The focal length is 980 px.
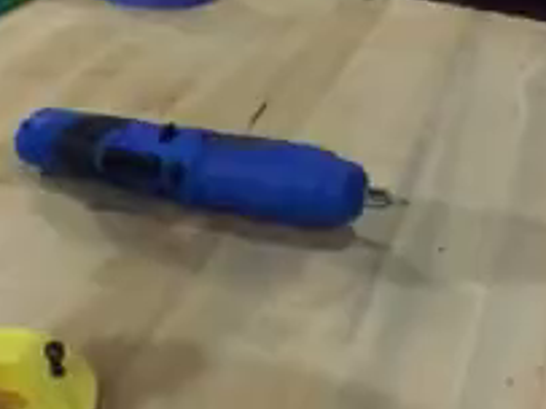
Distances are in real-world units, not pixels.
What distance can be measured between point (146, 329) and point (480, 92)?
0.409 m

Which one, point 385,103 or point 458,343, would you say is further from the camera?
point 385,103

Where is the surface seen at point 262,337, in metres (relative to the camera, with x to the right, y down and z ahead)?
(-0.005, 0.065, 0.473)

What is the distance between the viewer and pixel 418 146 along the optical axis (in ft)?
2.252

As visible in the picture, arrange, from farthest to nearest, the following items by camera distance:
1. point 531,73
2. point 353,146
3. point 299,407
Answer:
point 531,73
point 353,146
point 299,407

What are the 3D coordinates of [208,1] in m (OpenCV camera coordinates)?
(-0.060, -0.182, 0.916)

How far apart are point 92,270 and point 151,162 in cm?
8.3

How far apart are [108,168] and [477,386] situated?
0.245m

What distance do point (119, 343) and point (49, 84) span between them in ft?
1.021

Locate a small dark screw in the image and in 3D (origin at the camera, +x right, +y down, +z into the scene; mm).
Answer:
(52,356), at (-92, 63, 402)

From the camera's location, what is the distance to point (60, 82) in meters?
0.723

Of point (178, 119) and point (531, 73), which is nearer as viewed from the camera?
point (178, 119)

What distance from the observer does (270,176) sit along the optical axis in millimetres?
548

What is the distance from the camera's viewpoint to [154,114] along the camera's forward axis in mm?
688

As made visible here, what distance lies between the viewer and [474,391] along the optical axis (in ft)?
1.494

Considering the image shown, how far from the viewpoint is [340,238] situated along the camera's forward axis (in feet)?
1.864

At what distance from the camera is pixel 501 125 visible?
2.406 feet

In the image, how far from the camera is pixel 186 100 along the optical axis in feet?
2.351

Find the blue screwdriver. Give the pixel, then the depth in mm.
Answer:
(195, 170), 557 mm
